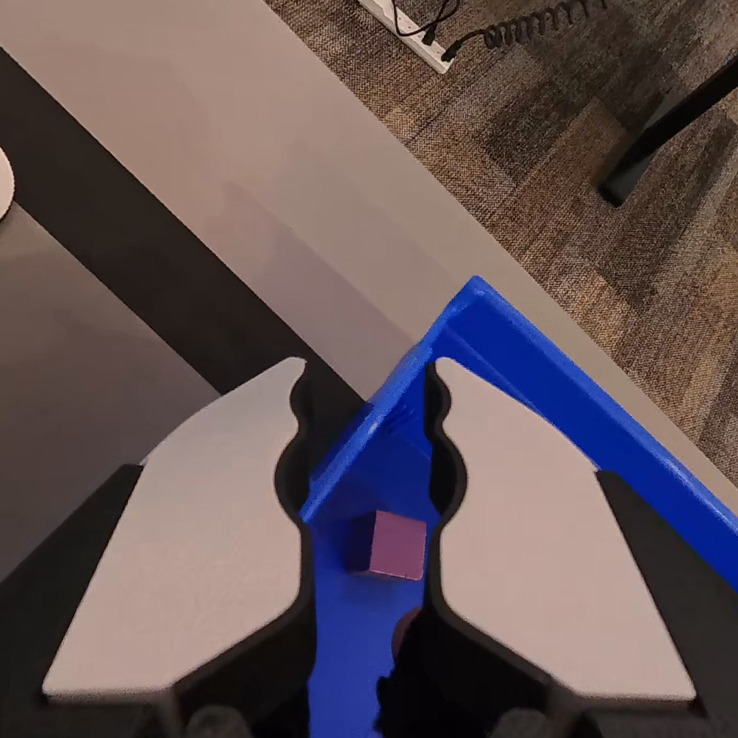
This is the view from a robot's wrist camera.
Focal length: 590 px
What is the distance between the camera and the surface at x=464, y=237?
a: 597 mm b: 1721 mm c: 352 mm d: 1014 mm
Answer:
c
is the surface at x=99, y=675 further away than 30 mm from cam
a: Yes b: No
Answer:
a
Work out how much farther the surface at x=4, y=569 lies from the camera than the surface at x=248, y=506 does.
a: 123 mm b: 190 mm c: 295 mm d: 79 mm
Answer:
a
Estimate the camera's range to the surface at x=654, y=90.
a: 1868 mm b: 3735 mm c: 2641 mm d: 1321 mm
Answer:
a
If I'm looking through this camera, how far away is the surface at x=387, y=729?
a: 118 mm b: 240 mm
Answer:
b
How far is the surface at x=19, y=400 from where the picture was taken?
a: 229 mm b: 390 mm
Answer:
a
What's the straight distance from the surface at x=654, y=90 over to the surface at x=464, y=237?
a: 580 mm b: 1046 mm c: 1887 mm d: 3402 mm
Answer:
c
